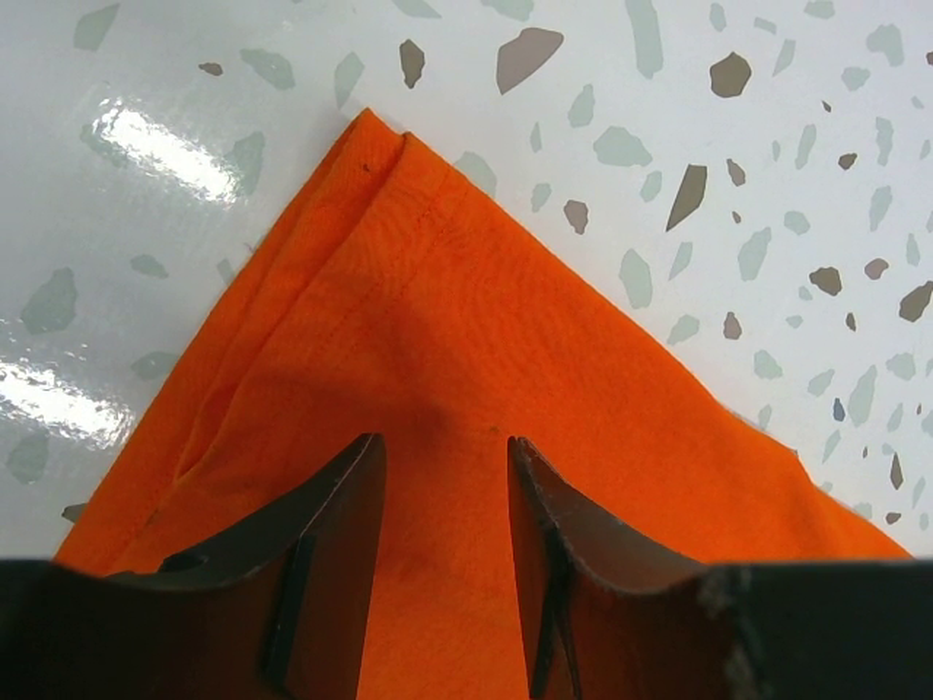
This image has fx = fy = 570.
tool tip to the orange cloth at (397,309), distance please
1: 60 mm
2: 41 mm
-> 2
